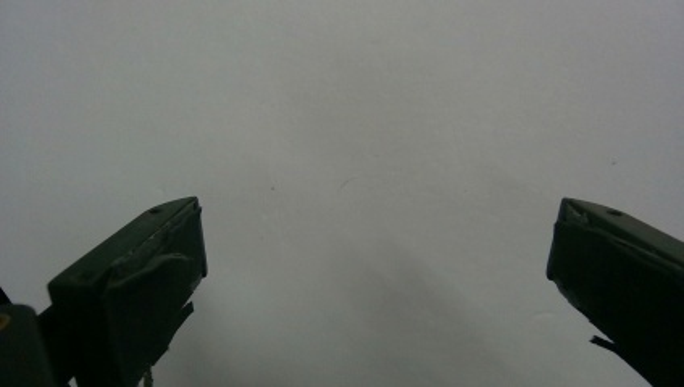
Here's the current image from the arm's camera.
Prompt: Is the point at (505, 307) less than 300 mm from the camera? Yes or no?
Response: Yes

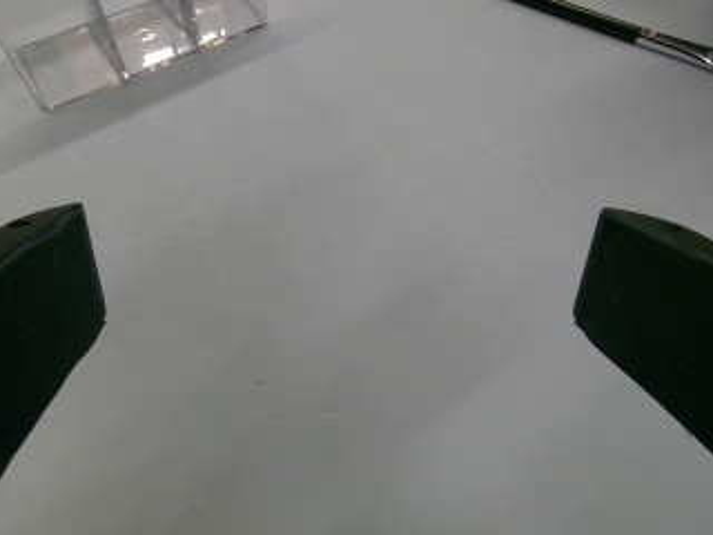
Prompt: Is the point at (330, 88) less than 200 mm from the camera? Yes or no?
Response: No

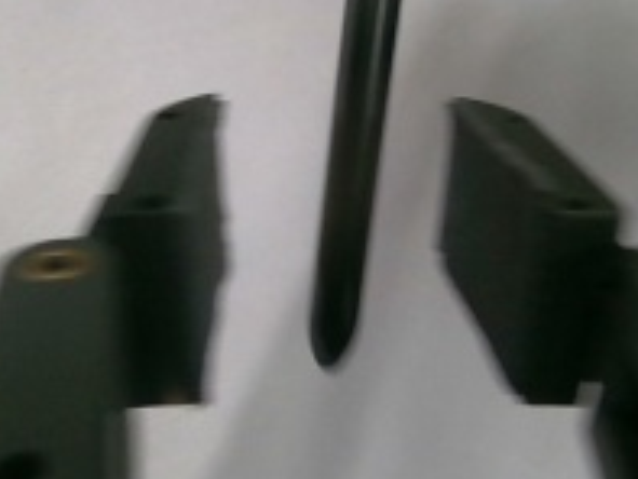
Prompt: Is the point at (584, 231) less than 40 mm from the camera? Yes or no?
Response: No

